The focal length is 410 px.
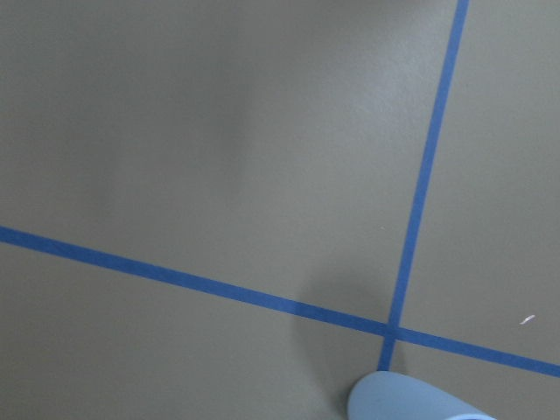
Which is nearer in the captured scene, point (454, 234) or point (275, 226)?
point (275, 226)

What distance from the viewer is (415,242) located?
32.4 centimetres

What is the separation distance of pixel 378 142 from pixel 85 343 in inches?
10.16

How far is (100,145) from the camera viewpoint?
0.281 metres

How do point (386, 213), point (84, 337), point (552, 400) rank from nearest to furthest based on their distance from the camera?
point (84, 337) < point (386, 213) < point (552, 400)

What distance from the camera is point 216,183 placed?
29.5 centimetres

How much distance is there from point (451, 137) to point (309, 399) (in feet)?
0.771

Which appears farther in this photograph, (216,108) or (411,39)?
(411,39)

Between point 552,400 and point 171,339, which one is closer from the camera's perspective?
point 171,339

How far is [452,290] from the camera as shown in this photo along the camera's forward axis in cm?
32.9

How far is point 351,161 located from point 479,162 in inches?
4.44

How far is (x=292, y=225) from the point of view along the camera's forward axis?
305mm

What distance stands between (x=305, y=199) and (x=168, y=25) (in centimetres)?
16.0

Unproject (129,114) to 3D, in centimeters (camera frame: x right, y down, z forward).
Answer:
(-10.5, -6.9, 28.5)

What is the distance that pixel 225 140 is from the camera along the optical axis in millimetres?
298

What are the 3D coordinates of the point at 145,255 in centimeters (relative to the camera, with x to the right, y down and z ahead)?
(-9.4, 3.0, 28.4)

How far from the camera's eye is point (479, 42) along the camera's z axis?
1.120 feet

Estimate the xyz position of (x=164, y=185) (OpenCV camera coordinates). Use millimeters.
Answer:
(-82, -19, 288)

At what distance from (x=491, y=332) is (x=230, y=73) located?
294 mm

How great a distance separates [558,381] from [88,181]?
411mm

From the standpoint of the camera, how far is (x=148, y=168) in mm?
286

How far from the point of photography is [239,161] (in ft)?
0.982

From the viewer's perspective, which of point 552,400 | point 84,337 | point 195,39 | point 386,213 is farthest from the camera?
point 552,400
